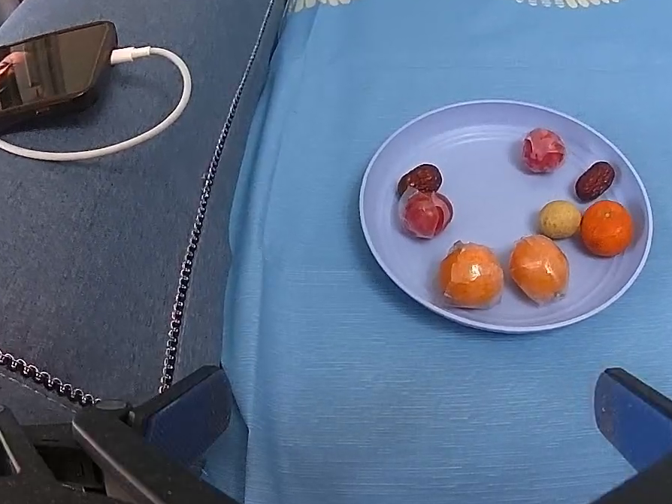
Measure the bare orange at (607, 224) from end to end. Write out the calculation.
Actual size ≈ 3.9 cm
Endpoints: (601, 257), (612, 200)
Size in the image = √((612 − 601)² + (257 − 200)²) = 58 px
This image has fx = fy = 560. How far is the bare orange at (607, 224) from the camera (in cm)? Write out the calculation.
Depth = focal length × actual size / size in the image = 560 × 3.9 / 58 = 37.7 cm
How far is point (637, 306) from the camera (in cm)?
34.4
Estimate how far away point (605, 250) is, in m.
0.356
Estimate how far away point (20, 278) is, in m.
0.204
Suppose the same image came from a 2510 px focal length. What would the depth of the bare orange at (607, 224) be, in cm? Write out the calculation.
Depth = focal length × actual size / size in the image = 2510 × 3.9 / 58 = 168.8 cm
